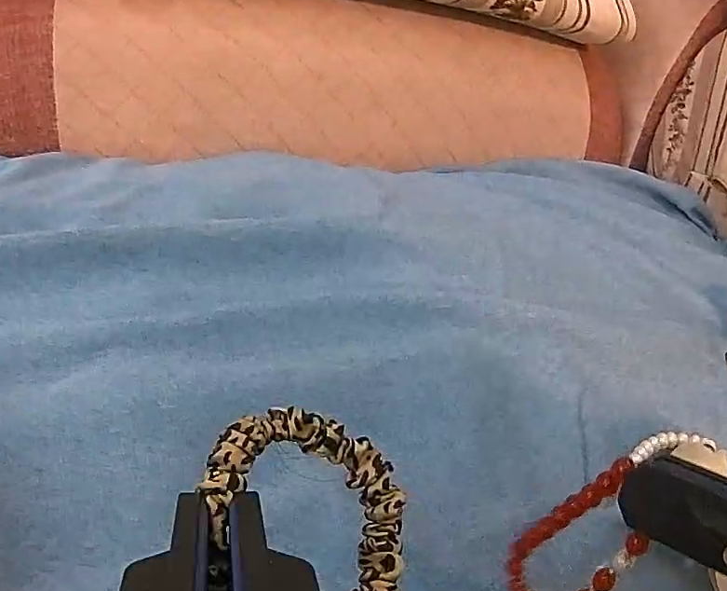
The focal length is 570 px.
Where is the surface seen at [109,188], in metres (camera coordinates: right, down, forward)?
(-0.191, -0.086, 0.405)

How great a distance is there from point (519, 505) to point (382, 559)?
0.139m

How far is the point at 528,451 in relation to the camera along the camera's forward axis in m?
0.276

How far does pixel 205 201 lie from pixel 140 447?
0.783 feet

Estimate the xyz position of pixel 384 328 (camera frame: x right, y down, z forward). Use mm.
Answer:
(12, 18, 319)

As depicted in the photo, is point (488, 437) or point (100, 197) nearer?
point (488, 437)

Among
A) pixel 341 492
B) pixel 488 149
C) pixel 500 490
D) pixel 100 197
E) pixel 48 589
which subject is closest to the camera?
pixel 48 589

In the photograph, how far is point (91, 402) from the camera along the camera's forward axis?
226 mm

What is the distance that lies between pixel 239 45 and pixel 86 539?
0.465 metres

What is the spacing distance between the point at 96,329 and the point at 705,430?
381mm

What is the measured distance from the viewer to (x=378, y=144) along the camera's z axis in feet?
1.952

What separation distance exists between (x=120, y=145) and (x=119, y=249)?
0.751 feet

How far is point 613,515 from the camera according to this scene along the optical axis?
25.7 cm

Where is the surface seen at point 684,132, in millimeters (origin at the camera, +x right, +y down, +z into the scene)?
(467, -235, 700)

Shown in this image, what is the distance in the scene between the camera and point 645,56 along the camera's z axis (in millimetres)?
731

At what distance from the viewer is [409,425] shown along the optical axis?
0.266m

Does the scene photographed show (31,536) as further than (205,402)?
No

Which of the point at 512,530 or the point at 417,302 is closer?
the point at 512,530

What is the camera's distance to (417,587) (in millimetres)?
199

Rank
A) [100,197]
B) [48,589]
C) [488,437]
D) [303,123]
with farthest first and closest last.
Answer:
1. [303,123]
2. [100,197]
3. [488,437]
4. [48,589]

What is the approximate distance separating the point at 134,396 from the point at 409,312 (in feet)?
0.545

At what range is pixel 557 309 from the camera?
1.265 ft

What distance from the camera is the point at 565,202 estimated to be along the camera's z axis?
0.583 metres
